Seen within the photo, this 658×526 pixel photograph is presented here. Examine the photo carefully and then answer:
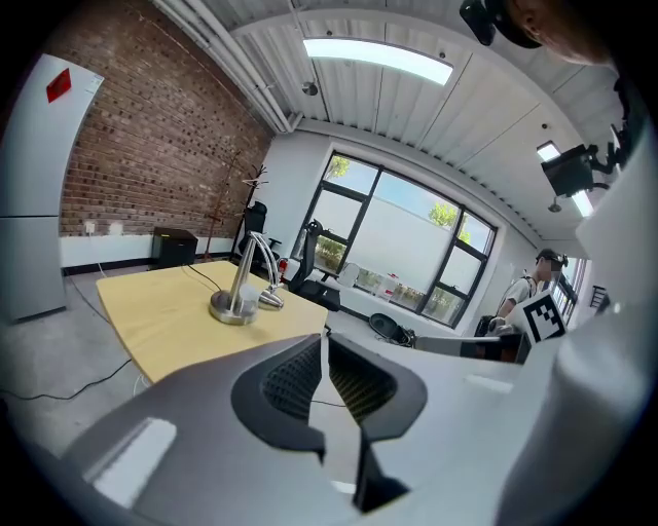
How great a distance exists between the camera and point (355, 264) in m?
2.66

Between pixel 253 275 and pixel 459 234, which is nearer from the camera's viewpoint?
pixel 253 275

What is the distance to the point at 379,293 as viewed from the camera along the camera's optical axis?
2.57 meters

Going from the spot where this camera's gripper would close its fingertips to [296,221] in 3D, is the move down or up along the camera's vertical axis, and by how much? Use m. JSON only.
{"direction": "up", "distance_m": 0.722}

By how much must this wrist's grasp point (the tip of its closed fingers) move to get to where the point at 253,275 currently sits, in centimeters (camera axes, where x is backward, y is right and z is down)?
(-65.0, -37.8, 2.9)

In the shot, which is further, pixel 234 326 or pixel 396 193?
pixel 396 193

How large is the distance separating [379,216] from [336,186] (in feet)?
3.17

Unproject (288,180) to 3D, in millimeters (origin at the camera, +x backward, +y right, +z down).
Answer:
(-2558, -651, -1431)

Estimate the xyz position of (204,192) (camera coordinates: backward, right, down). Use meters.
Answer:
(-1.769, -1.710, -0.959)

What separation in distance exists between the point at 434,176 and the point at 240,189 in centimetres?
336.8

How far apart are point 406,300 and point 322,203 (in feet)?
7.92

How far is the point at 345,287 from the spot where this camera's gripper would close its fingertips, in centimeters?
256.4

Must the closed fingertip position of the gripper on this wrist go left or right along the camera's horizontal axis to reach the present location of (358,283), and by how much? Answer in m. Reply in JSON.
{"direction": "right", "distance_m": 0.602}

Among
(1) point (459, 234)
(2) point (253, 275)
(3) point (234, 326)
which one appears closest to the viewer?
(3) point (234, 326)

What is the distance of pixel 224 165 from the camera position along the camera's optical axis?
1.88 meters

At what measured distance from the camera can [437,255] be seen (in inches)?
98.51

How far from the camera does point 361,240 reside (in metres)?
2.71

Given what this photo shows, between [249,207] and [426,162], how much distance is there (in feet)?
10.32

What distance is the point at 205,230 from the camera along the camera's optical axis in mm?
2063

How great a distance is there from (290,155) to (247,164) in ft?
2.63

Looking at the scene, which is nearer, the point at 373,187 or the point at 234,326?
the point at 234,326

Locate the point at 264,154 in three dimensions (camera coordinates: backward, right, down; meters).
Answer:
(-2.542, -1.156, -2.039)

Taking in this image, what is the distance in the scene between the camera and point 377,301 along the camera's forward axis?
2484 mm

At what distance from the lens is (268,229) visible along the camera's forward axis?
265.5 centimetres

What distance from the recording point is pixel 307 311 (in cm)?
63.4

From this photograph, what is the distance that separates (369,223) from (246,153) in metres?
2.46

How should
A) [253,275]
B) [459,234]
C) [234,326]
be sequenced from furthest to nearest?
1. [459,234]
2. [253,275]
3. [234,326]
